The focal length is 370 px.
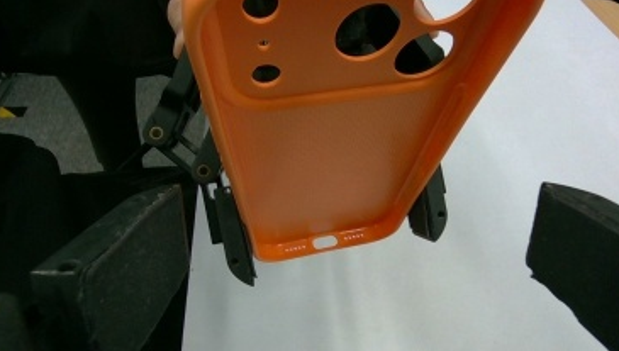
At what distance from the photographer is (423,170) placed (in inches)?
5.39

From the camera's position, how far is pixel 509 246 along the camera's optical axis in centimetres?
27.3

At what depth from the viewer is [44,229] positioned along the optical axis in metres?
0.285

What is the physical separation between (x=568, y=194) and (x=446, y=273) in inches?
7.72

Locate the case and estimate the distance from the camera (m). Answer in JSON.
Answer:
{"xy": [336, 139], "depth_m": 0.116}

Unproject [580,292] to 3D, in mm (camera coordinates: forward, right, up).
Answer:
(74, 56, -24)

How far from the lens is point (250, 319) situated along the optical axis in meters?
0.237

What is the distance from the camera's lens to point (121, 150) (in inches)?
20.11

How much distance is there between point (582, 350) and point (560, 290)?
0.212 m

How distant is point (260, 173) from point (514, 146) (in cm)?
29.7

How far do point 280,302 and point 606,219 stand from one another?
0.205m

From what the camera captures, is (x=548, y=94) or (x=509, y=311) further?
(x=548, y=94)

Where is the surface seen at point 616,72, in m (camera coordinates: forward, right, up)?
(0.410, 0.356, 0.120)

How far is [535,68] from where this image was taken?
0.408 metres

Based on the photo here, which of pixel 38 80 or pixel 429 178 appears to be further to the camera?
pixel 38 80

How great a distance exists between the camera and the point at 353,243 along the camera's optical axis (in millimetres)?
186

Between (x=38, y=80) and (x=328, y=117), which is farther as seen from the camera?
(x=38, y=80)

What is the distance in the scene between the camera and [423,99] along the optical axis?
10.6 centimetres
